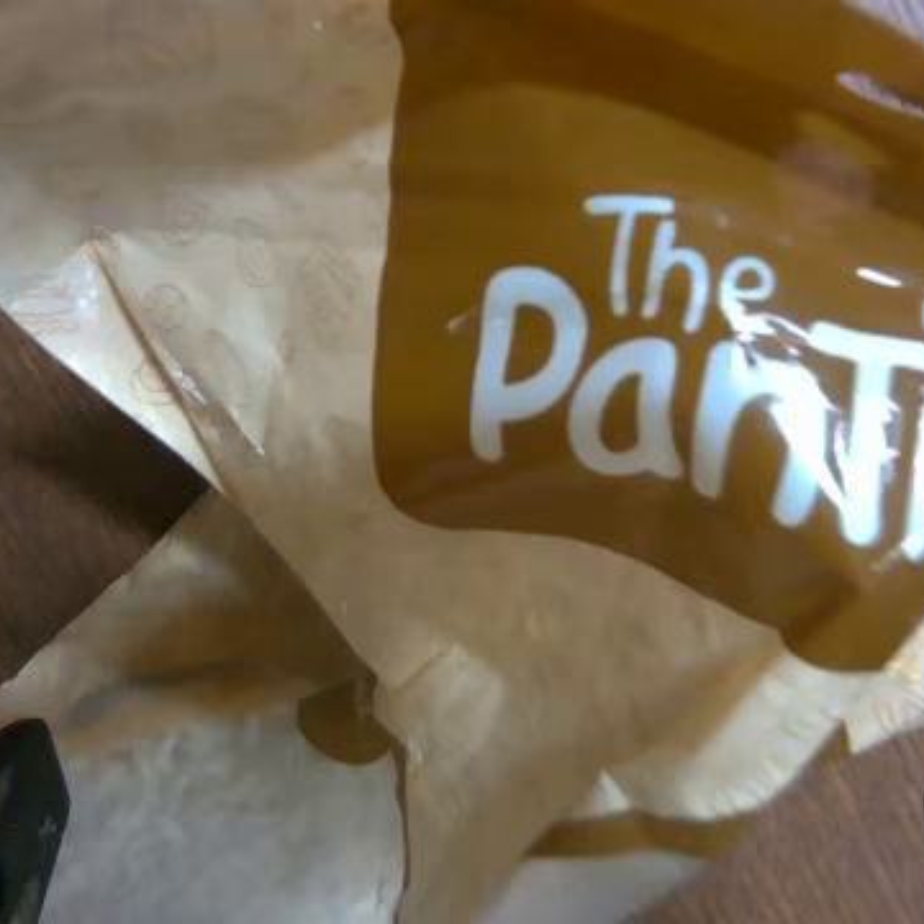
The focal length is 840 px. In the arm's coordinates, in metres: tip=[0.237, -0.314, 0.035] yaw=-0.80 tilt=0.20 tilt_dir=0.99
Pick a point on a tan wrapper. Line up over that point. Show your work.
Tan wrapper: at (132, 150)
Spot straight below the gripper: (501, 765)
Gap right in the picture ≈ -0.029 m
Gap up in the picture ≈ 0.065 m
Picture right, in the arm's axes = (cos(yaw), sin(yaw)) = (cos(-0.80), sin(-0.80)) = (0.697, -0.717)
Picture up, in the arm's axes = (-sin(yaw), cos(yaw)) = (0.717, 0.697)
Move = gap right × picture right + gap up × picture up = -0.029 × (0.697, -0.717) + 0.065 × (0.717, 0.697) = (0.026, 0.066) m
New position = tip + move = (0.237, -0.314) + (0.026, 0.066) = (0.263, -0.248) m
Length of the move = √(0.026² + 0.066²) = 0.071 m
Already lined up (within 0.02 m)? 0.071 ≥ 0.02, so no
